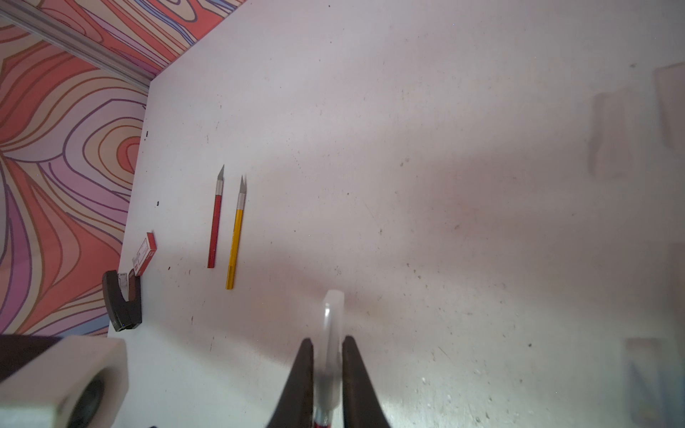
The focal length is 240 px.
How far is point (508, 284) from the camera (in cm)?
15.2
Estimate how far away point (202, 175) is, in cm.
37.7
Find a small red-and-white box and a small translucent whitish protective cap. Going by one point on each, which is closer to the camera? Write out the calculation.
Small red-and-white box: at (141, 260), depth ≈ 43.4 cm
Small translucent whitish protective cap: at (326, 387), depth ≈ 6.8 cm
Comparison: 6.8 < 43.4
Closer to the camera: small translucent whitish protective cap
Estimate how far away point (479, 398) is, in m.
0.15
